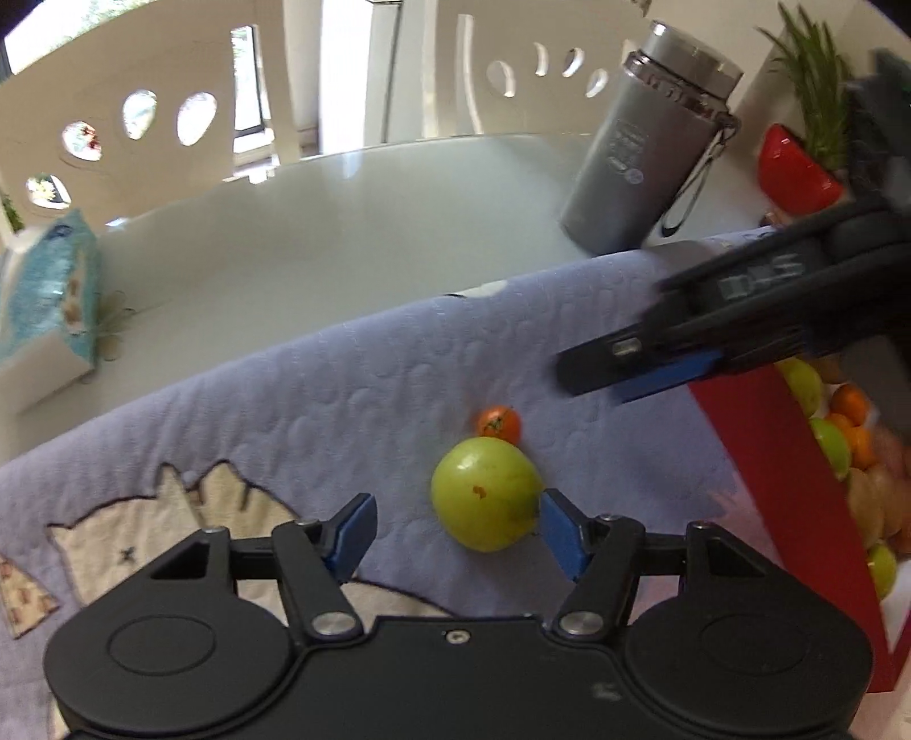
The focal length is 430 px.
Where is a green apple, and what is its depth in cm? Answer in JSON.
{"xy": [485, 493], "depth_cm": 15.5}
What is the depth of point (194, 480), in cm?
16.3
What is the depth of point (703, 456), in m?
0.22
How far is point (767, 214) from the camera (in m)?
0.39
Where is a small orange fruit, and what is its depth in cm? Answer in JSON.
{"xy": [500, 424], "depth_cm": 19.1}
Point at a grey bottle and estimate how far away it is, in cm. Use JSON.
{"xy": [644, 148], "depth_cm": 22.0}
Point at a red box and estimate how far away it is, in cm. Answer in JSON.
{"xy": [758, 456], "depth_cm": 20.6}
